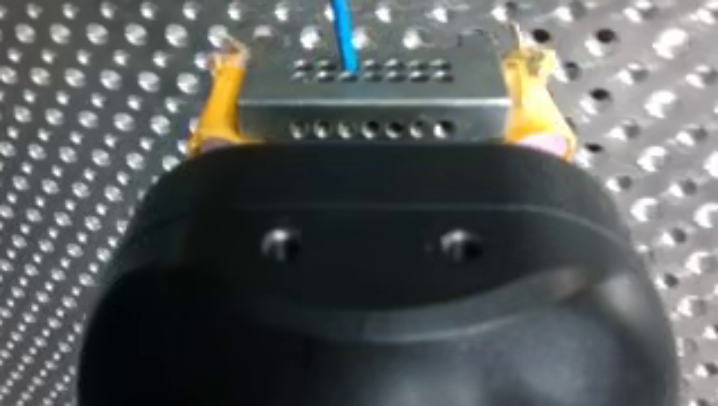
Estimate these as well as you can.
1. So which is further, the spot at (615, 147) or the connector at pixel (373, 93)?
the spot at (615, 147)
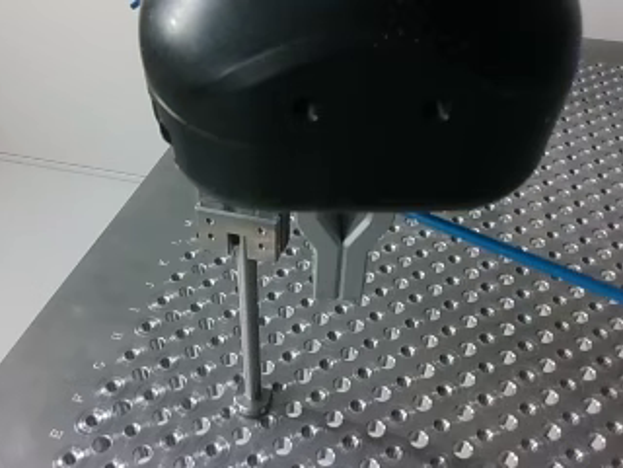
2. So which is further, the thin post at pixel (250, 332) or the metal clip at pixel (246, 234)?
the thin post
